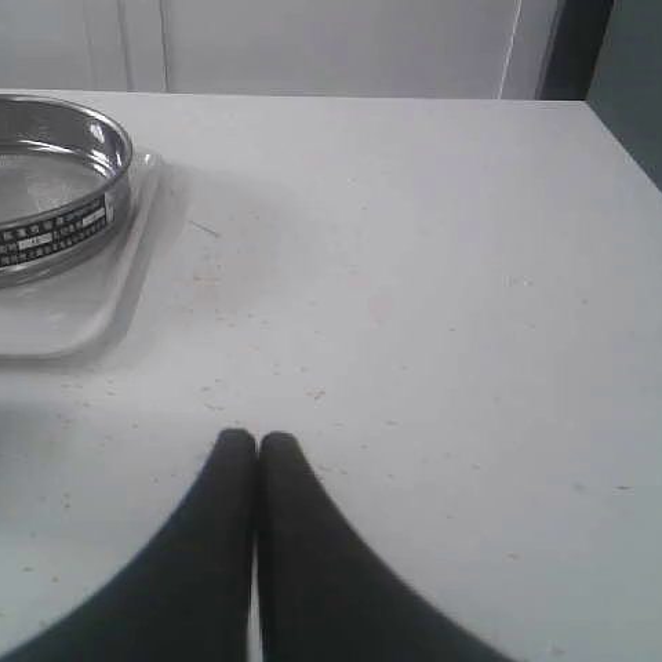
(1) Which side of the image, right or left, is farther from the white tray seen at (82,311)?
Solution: right
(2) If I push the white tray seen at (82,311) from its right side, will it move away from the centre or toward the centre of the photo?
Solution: away from the centre
